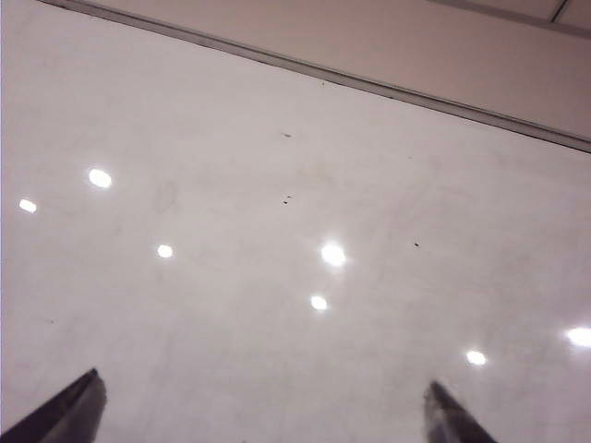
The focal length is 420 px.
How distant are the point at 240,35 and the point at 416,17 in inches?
7.72

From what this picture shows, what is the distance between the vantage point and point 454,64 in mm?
448

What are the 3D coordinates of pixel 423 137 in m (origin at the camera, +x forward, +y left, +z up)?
(0.415, -0.121, 0.082)

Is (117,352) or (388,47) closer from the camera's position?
(117,352)

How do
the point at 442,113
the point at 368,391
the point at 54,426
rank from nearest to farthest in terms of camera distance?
the point at 54,426 → the point at 368,391 → the point at 442,113

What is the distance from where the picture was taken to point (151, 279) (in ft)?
1.176

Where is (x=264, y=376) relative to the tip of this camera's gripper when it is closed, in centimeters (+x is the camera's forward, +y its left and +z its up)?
(24.1, 2.0, -8.8)

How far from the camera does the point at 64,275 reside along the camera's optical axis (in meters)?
0.358

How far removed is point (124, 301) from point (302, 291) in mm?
149

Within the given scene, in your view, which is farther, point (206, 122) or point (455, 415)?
point (206, 122)

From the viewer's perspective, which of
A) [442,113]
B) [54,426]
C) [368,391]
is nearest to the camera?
[54,426]

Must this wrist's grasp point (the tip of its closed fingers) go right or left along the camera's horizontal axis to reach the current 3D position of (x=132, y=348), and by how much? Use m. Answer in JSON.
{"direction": "left", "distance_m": 0.126}

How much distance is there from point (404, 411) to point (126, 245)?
0.269 metres

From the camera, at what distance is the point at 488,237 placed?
0.380 meters

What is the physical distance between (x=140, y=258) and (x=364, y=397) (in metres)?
0.219

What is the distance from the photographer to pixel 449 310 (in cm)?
35.6

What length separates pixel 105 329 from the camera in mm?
344

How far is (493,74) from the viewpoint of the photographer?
0.444 meters

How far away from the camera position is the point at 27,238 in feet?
1.209

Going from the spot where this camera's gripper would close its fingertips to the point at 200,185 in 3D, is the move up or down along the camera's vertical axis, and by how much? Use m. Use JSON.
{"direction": "up", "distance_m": 0.069}

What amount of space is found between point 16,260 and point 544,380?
0.450 meters

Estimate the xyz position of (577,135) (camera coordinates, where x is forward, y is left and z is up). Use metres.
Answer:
(0.419, -0.275, 0.085)

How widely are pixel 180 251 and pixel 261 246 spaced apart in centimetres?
7.1

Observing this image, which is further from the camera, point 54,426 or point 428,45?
point 428,45

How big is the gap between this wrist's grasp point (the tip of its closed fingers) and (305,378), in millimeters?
257

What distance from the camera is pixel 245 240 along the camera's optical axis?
0.373m

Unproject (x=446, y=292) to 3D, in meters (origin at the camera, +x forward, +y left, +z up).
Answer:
(0.362, -0.125, -0.062)
